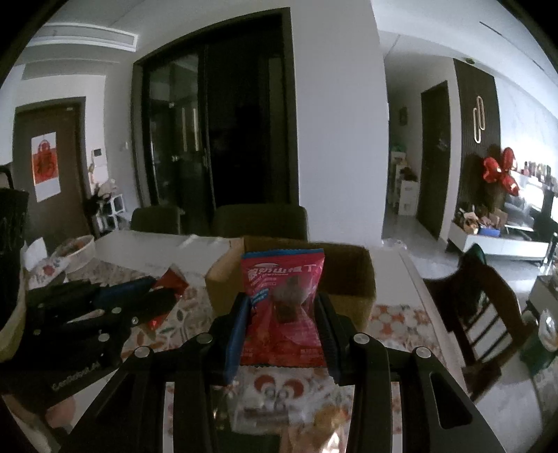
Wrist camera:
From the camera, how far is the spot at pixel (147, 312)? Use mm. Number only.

109

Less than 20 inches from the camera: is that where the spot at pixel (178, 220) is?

No.

